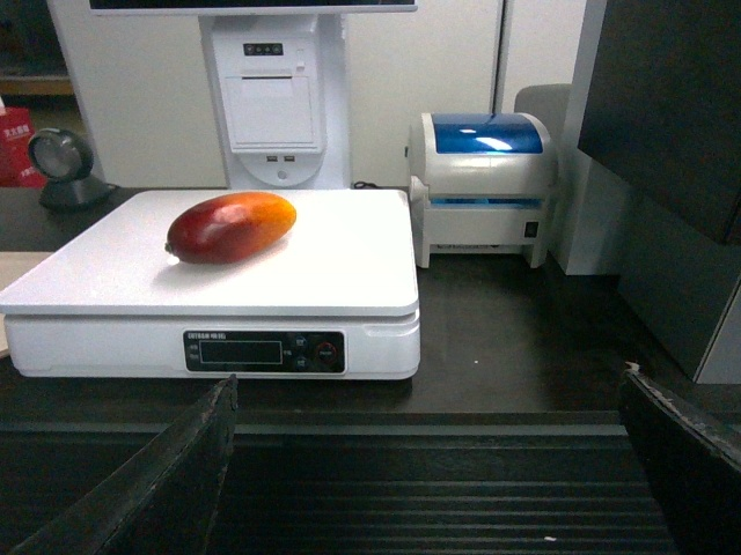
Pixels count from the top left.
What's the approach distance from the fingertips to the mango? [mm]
295
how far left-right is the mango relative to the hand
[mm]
left by 141
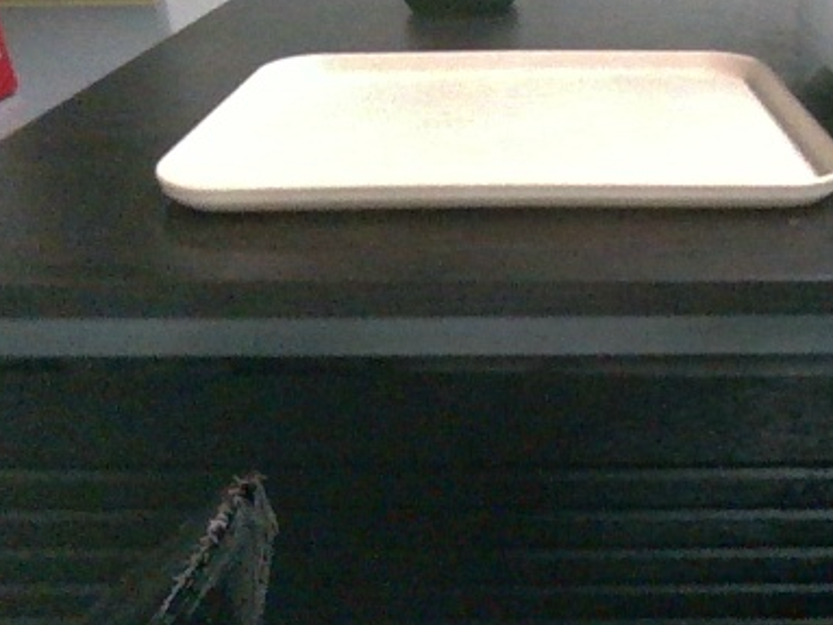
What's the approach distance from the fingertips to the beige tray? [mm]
375
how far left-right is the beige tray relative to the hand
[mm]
left by 28
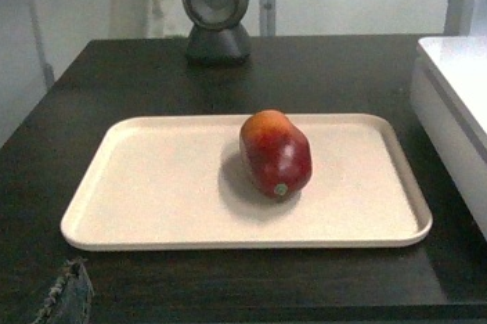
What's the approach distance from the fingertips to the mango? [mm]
336
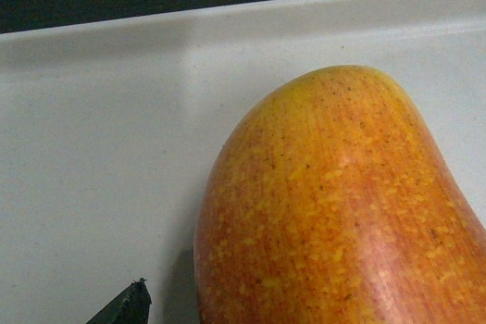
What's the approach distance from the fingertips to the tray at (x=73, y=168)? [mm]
38
